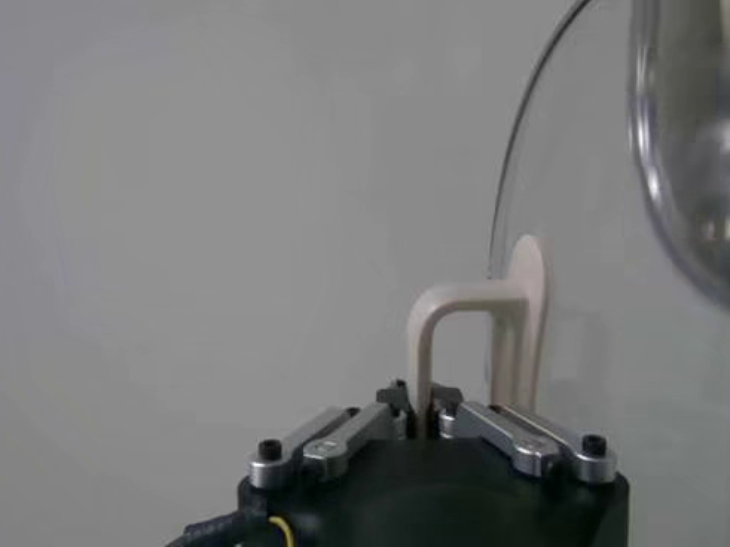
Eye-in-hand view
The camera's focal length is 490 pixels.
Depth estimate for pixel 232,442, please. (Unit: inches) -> 23.8
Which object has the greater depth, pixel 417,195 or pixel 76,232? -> pixel 76,232
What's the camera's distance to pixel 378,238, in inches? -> 20.8
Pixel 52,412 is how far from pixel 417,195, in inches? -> 21.3
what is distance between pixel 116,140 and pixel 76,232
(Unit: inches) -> 4.8
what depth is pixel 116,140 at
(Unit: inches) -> 22.1
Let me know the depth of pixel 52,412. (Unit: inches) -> 25.3
